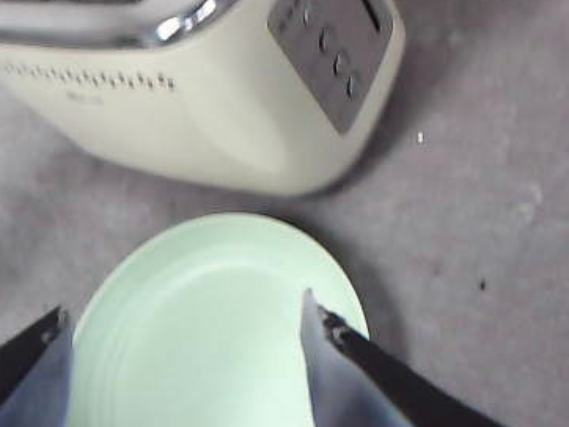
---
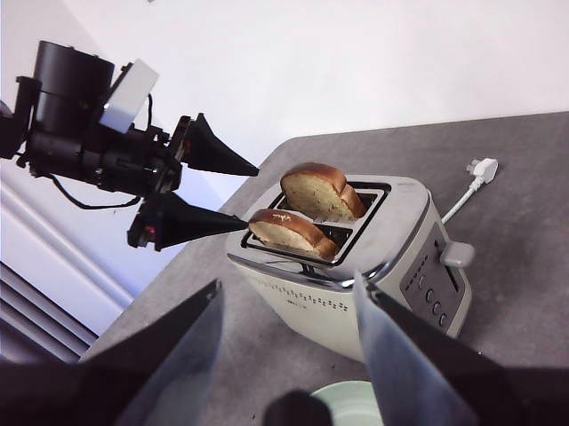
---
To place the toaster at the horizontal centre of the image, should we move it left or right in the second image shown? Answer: Left
